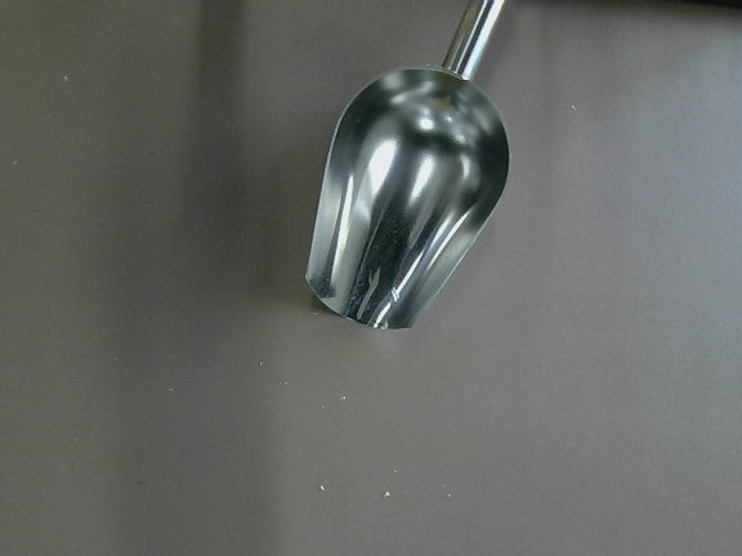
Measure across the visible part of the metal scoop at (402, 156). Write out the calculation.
Real span ≈ 9.6 cm
Edges: (332, 142), (505, 177)
Span in the image = √((505 - 332)² + (177 - 142)²) = 177 px
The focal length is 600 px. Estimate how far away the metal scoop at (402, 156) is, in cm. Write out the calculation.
Depth = focal length · real span / span in the image = 600 · 9.6 / 177 = 32.5 cm
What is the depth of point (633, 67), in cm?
37.0
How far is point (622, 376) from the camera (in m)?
0.372
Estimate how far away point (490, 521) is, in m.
0.367
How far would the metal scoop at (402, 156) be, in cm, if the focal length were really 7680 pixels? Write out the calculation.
Depth = focal length · real span / span in the image = 7680 · 9.6 / 177 = 416.5 cm
